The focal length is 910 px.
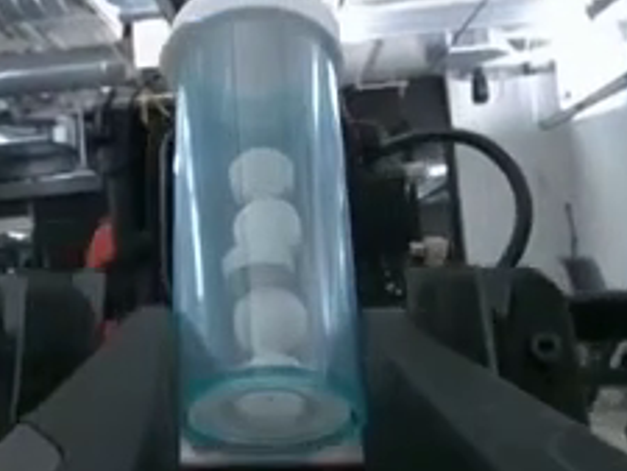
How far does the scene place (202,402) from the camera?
101 millimetres

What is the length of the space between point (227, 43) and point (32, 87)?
4.838 meters

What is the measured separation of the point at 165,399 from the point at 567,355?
108 millimetres

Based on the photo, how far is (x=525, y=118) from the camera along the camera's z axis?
214.84 inches

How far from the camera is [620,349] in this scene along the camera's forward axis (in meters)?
0.196

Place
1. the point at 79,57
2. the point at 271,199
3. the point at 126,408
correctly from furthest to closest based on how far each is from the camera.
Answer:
the point at 79,57
the point at 271,199
the point at 126,408

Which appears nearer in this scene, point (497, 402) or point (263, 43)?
point (497, 402)

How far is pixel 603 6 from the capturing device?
4667 millimetres

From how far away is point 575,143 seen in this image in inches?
212.87

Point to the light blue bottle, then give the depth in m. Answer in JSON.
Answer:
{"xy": [263, 218], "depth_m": 0.111}

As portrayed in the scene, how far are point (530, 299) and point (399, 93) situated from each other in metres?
5.168

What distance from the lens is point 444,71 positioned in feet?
17.204

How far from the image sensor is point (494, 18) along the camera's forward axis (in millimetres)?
4777

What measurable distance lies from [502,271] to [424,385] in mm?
97

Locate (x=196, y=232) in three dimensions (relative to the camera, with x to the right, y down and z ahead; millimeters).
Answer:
(-15, 0, 111)

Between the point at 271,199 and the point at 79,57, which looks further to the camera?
the point at 79,57

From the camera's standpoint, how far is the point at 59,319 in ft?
0.556

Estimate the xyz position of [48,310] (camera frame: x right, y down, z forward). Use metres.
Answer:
(-0.051, 0.015, 0.169)
